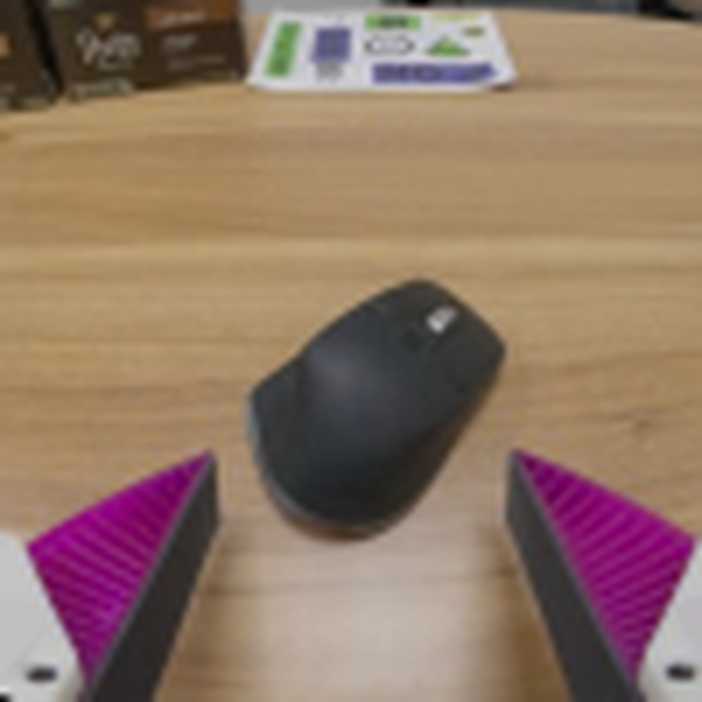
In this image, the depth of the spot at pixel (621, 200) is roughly 338 millimeters.
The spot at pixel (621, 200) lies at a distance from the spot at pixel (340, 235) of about 171 millimeters.
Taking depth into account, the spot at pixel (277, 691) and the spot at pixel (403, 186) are 276 millimeters apart.
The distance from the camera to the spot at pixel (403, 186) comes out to 351 millimeters.
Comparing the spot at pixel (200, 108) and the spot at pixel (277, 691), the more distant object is the spot at pixel (200, 108).
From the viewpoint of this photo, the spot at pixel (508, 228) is 328 millimeters away.
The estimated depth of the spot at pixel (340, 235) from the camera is 328 millimeters.
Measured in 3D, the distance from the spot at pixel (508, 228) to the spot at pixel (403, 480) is 170 millimeters.
